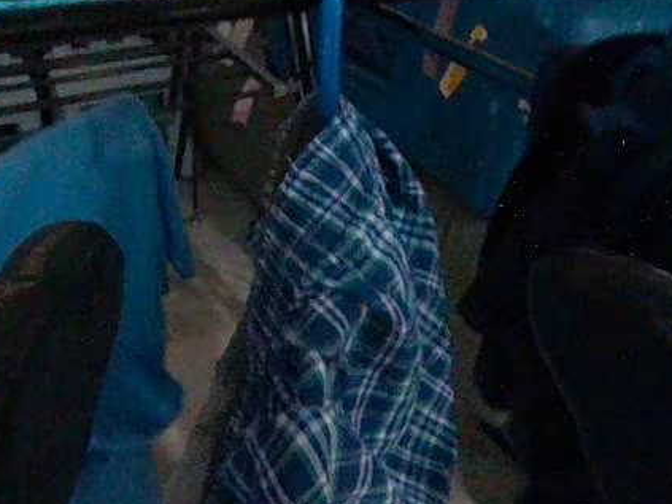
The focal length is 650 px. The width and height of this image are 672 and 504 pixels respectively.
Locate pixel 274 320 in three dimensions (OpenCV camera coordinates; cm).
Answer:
(-2.5, 2.8, 26.1)

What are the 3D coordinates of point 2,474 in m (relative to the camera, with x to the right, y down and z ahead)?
(-0.032, 0.022, 0.061)

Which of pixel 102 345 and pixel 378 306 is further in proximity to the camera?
pixel 378 306

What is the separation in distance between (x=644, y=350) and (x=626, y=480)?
1.7 cm

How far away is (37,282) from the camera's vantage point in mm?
75

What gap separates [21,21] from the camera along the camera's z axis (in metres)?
0.163

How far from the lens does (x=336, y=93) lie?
228 millimetres

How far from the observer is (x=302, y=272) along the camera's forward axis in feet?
0.810

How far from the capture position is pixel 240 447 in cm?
24.7

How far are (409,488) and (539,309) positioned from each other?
22.8cm

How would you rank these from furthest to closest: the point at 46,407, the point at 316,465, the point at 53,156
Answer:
the point at 53,156 → the point at 316,465 → the point at 46,407

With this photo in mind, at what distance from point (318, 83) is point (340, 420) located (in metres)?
0.121

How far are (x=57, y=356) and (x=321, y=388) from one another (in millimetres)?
169

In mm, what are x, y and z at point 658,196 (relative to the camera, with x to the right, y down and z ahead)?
(166, -29, 343)

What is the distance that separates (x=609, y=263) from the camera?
9.3cm

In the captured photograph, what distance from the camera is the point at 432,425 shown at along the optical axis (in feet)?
1.088

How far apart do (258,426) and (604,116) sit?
0.844 ft

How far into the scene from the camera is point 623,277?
0.289ft

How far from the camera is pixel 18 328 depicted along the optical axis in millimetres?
68

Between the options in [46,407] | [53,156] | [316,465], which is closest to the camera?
[46,407]

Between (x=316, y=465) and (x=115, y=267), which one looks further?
(x=316, y=465)

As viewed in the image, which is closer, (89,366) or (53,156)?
(89,366)
